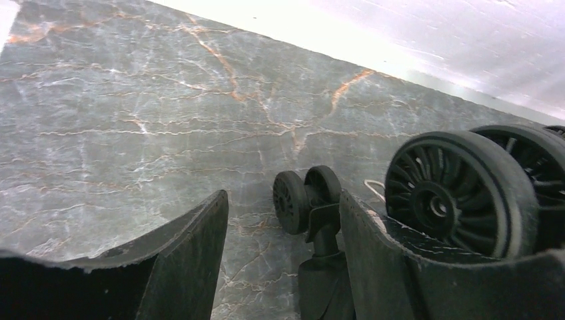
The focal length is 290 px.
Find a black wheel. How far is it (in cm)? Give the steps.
Position in the image: (289, 193)
Edges: (286, 171), (295, 234)
Span in the image = √((295 - 286)² + (234 - 171)²) = 64 px
Actual span ≈ 4.8 cm
Depth = focal length × actual span / span in the image = 290 × 4.8 / 64 = 21.8 cm
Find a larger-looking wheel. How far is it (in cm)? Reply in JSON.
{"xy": [532, 145], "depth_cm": 13.4}
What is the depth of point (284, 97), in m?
0.28
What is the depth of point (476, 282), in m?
0.05
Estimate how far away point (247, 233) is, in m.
0.24
